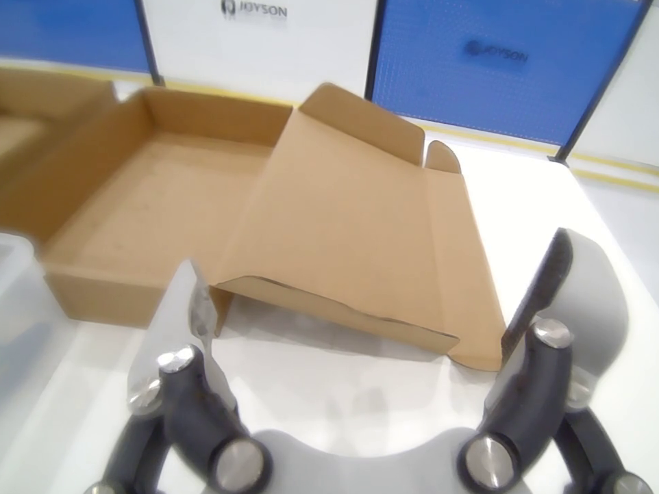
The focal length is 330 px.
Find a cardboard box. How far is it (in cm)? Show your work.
Pixel: (318, 209)
Edge pixels: (18, 178), (477, 235)
Span in the image = √((477 - 18)² + (235 - 178)²) = 463 px
Physical span ≈ 48.3 cm
Distance = focal length × physical span / span in the image = 330 × 48.3 / 463 = 34.4 cm
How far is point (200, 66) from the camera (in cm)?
220.7
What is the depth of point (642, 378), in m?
0.308
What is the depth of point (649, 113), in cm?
219.1
